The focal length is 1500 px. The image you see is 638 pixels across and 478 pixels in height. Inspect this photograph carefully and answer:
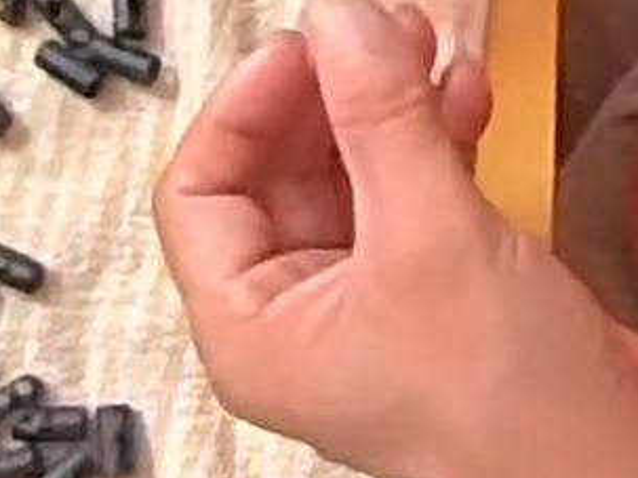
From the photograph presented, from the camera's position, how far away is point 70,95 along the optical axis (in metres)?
0.418

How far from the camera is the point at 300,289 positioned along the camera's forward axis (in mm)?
316

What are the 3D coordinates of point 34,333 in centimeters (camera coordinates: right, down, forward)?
(-7.4, 2.4, 40.4)

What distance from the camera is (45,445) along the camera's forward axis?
0.392 m

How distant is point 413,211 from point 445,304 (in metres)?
0.019

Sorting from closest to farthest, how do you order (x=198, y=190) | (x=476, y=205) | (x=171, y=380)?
(x=476, y=205) → (x=198, y=190) → (x=171, y=380)

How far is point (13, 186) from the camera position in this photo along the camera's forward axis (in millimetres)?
414

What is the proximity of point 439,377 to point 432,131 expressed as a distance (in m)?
0.050

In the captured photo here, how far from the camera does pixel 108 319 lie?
403mm

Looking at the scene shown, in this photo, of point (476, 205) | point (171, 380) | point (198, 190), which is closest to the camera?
point (476, 205)

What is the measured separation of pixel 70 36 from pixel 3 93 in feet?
0.079

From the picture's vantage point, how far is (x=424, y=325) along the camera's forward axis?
291mm

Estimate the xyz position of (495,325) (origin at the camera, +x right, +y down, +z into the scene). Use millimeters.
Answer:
(34, 17, 289)

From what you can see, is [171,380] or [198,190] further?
[171,380]

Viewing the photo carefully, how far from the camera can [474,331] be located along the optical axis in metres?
0.289

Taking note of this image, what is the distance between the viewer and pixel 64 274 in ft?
1.335

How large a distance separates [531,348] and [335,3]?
3.36 inches

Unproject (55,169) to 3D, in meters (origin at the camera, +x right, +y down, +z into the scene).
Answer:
(-0.070, -0.019, 0.413)

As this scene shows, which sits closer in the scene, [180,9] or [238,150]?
[238,150]

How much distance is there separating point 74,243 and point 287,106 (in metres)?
0.102

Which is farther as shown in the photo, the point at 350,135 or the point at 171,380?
the point at 171,380

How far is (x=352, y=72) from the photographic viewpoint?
31.0 cm

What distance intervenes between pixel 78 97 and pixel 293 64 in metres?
0.107
